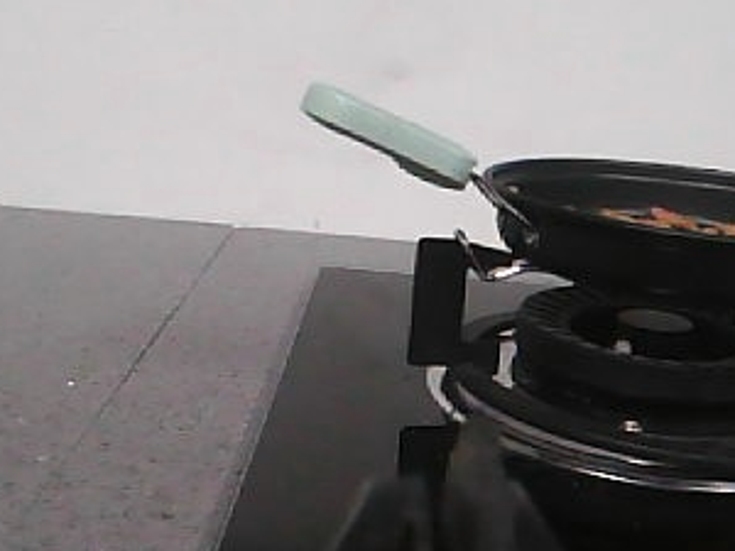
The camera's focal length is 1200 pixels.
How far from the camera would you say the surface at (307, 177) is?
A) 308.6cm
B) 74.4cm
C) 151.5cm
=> B) 74.4cm
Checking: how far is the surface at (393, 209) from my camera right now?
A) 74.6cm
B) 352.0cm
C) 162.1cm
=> A) 74.6cm
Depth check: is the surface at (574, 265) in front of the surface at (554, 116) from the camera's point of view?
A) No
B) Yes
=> B) Yes
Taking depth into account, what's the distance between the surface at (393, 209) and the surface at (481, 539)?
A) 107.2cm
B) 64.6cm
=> B) 64.6cm
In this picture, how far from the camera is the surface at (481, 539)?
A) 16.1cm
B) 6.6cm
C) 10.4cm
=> C) 10.4cm
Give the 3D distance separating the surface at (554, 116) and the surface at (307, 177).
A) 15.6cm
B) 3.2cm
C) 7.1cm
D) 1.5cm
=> A) 15.6cm
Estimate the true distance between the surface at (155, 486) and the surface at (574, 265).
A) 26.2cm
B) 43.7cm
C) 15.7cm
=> C) 15.7cm
